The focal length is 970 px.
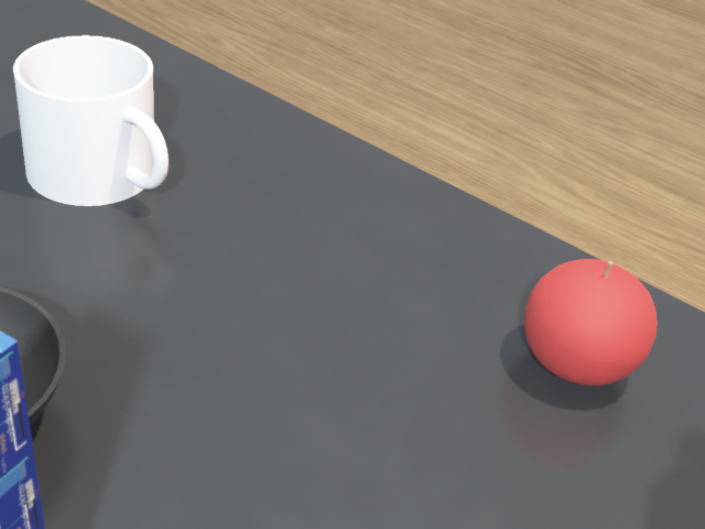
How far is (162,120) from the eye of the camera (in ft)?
2.479

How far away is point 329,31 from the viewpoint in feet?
8.928

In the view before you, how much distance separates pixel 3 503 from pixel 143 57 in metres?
0.393

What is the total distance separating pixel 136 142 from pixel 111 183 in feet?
0.107

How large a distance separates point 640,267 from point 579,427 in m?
1.545

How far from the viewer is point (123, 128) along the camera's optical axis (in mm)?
636

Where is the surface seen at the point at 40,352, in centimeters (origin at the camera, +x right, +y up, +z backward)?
(-16.9, -4.7, -51.8)

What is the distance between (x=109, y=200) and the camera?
663 mm

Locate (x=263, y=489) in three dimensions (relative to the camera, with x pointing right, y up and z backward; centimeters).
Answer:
(-4.5, -11.5, -49.3)

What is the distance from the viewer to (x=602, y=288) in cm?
54.3

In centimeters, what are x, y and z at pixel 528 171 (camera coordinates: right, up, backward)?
(40.6, 21.5, -226.4)

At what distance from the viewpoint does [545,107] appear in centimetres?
251.1

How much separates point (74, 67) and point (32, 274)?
0.562 ft

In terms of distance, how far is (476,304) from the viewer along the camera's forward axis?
0.625 m

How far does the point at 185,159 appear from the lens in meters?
0.717

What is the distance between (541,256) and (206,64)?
345mm

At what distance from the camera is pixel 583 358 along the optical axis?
0.541 metres
